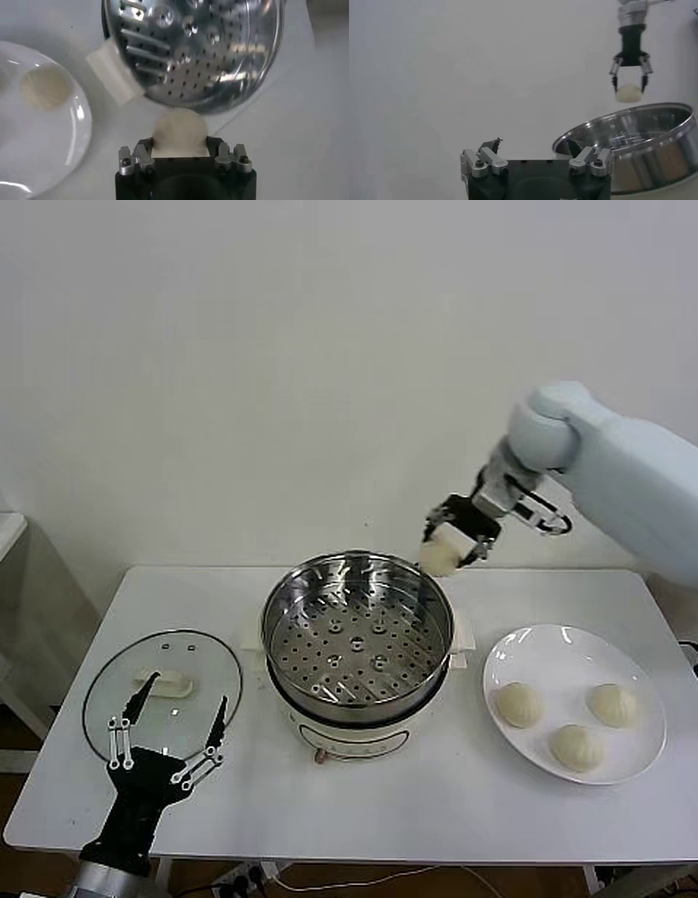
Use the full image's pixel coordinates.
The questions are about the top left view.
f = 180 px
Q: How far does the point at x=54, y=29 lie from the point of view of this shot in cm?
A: 36.8 centimeters
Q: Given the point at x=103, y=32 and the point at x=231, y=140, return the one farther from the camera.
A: the point at x=231, y=140
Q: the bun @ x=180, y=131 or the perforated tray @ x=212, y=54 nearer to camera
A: the bun
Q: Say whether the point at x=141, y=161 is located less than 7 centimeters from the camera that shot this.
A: no
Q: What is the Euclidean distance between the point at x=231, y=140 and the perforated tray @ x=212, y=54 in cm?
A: 33.9 centimeters
